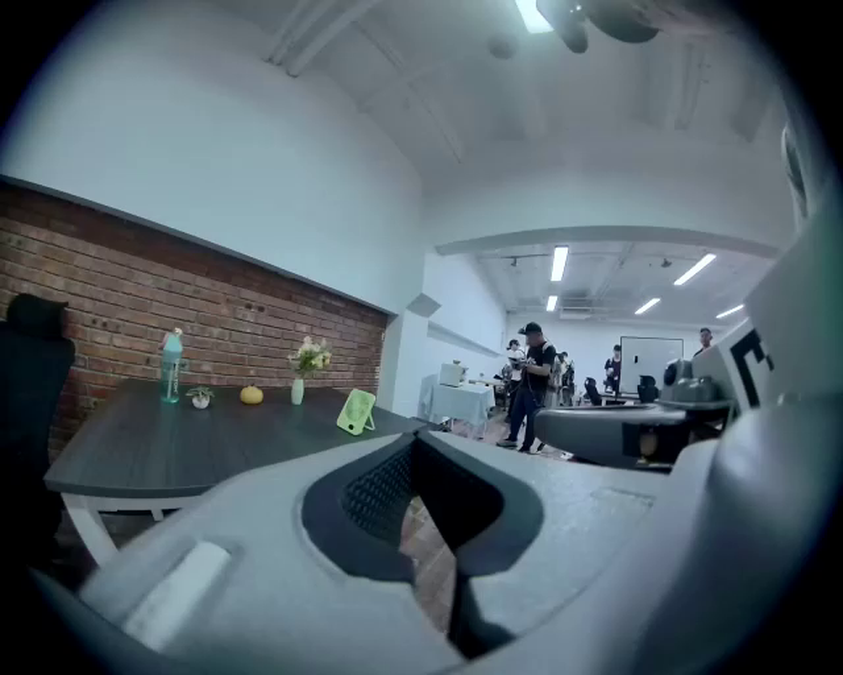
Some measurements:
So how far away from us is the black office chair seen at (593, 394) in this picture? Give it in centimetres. about 273.2 centimeters
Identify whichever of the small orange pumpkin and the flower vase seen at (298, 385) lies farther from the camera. the flower vase
